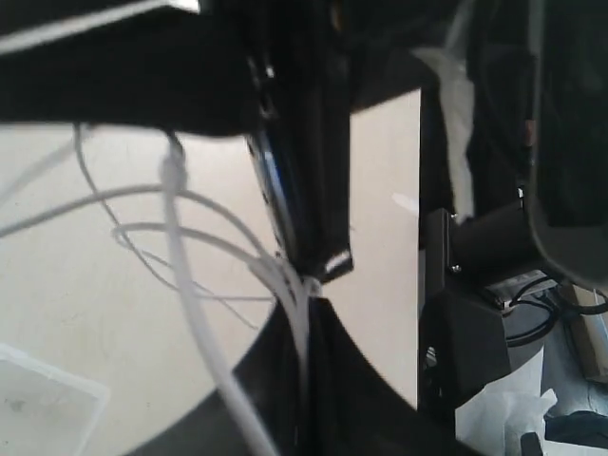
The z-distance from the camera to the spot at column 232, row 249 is 13.8 in.
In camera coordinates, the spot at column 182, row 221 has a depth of 13.2 in.
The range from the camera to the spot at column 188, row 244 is 13.0 in.
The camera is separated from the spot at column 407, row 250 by 19.3 in.
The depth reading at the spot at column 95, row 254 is 11.3 in.
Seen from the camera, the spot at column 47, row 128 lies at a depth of 12.0 in.
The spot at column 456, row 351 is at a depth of 18.8 in.
